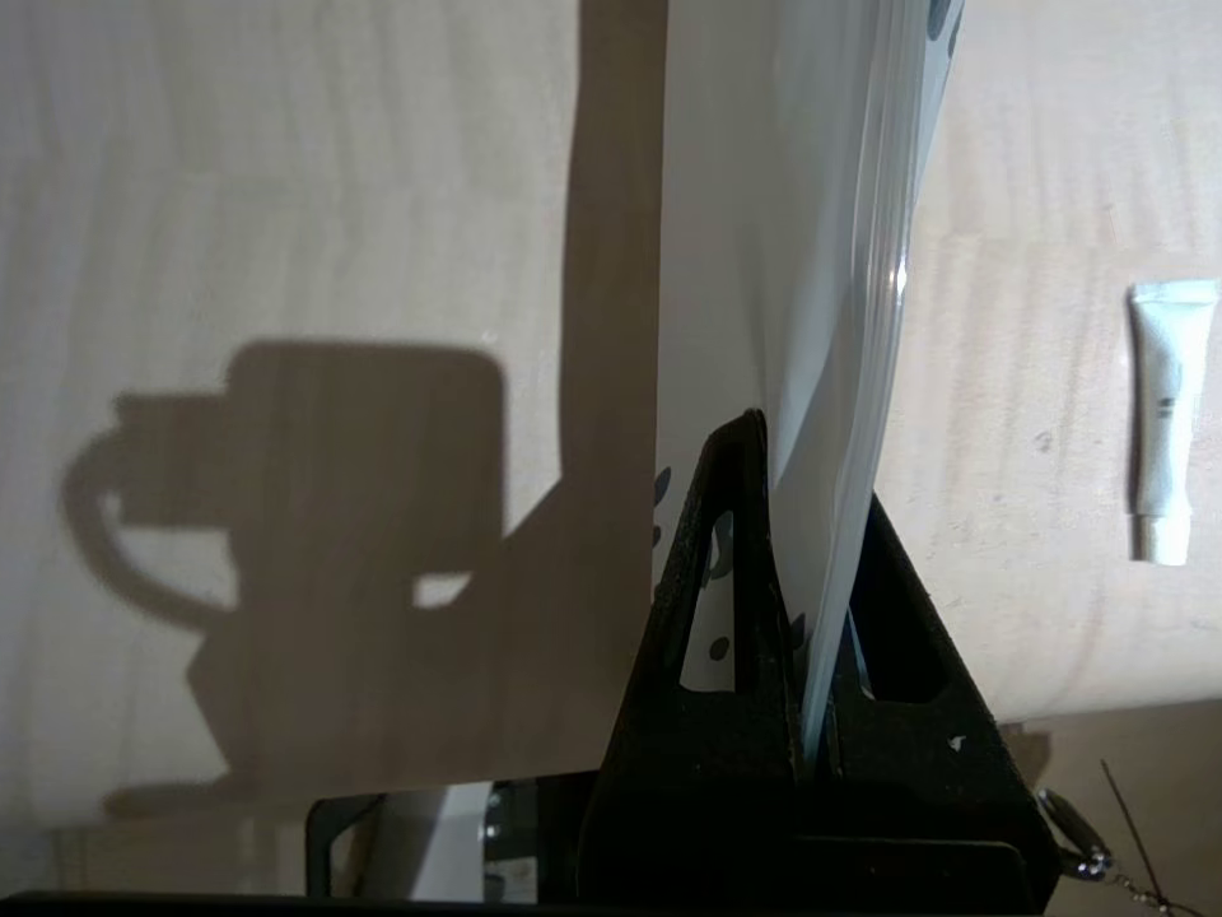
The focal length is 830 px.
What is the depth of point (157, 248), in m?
0.149
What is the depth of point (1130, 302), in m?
0.214
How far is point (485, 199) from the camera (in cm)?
16.6
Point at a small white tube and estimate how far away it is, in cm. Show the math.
Pixel: (1167, 422)
Endpoints: (1173, 280), (1173, 566)
Size in the image = 566 − 280 = 286 px
Real size ≈ 7.5 cm
Depth = focal length × real size / size in the image = 830 × 7.5 / 286 = 21.8 cm
